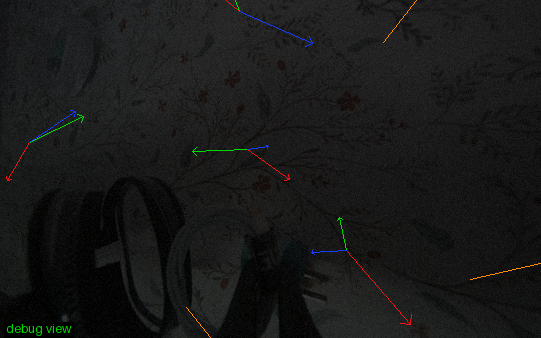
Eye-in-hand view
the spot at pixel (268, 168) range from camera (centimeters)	15.9
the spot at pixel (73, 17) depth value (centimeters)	24.6
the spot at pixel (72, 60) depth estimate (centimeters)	24.3
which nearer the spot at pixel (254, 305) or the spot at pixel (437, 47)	spot at pixel (254, 305)
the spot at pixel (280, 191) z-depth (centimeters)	15.4
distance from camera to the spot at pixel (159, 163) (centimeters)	20.9
